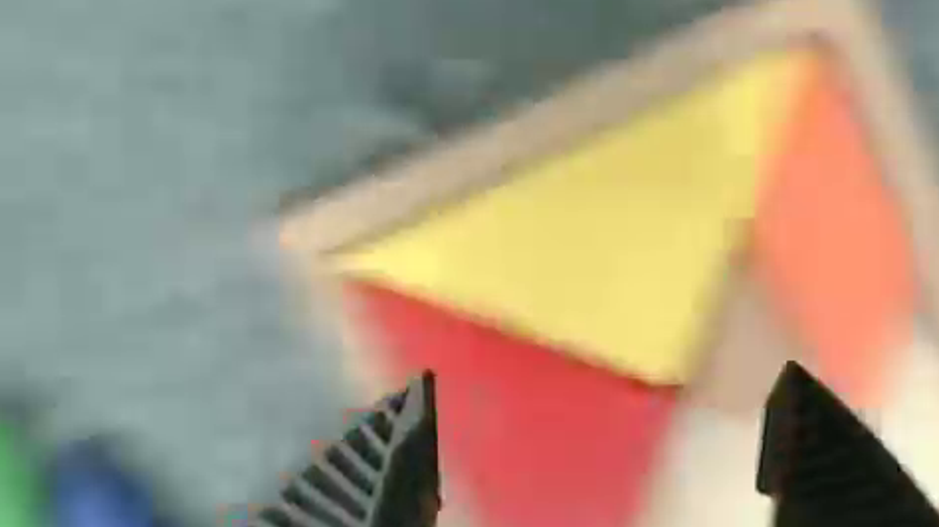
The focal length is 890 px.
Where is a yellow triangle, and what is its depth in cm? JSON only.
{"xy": [593, 256], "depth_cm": 16.8}
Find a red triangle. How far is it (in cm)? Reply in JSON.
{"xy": [547, 434], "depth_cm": 17.2}
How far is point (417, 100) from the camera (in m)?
0.17
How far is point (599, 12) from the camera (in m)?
0.17
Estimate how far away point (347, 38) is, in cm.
16.9
